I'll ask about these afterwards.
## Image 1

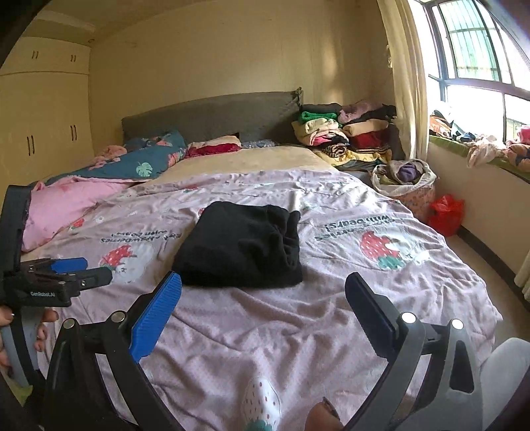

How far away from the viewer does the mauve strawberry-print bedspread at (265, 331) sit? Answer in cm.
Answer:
It's 22.1 centimetres away.
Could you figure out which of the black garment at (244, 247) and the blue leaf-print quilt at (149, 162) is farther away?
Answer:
The farther one is the blue leaf-print quilt.
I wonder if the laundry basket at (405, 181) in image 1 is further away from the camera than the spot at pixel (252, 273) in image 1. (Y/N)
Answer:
Y.
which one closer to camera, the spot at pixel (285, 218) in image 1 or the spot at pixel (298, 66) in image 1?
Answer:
The nearer one is the spot at pixel (285, 218) in image 1.
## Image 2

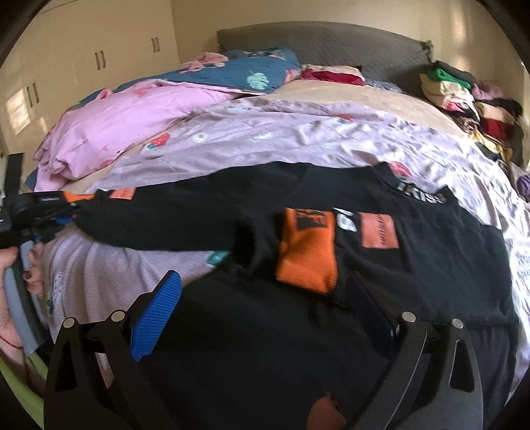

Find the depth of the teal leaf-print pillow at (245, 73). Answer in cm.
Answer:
76.6 centimetres from the camera.
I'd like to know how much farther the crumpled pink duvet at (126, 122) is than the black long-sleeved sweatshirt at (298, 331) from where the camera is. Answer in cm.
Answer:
My estimate is 34.0 centimetres.
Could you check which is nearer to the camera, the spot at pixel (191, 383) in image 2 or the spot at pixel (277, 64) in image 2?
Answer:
The spot at pixel (191, 383) in image 2, by the look of it.
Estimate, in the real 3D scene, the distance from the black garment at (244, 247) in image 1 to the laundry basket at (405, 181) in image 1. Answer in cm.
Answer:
My estimate is 144.5 centimetres.
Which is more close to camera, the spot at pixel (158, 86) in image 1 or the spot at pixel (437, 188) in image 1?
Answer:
The spot at pixel (437, 188) in image 1, I think.
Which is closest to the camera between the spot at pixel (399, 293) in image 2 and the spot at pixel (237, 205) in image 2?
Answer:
The spot at pixel (399, 293) in image 2 is the nearer one.
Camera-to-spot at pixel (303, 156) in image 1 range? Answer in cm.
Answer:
Roughly 130.8 centimetres from the viewpoint.
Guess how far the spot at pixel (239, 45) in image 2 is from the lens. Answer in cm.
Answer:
Roughly 151.2 centimetres from the viewpoint.
